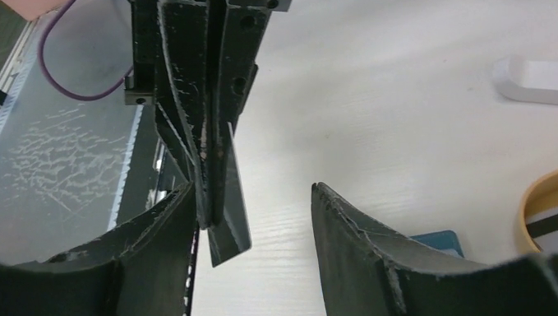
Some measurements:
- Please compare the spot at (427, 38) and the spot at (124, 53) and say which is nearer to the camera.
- The spot at (427, 38)
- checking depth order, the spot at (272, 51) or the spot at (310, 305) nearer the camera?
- The spot at (310, 305)
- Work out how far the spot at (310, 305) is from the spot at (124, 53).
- 52.1 cm
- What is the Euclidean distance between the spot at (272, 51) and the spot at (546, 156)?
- 31.2 cm
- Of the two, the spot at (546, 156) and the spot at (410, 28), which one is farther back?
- The spot at (410, 28)
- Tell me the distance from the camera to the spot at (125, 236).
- 8.6 cm
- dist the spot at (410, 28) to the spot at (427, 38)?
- 2.5 cm
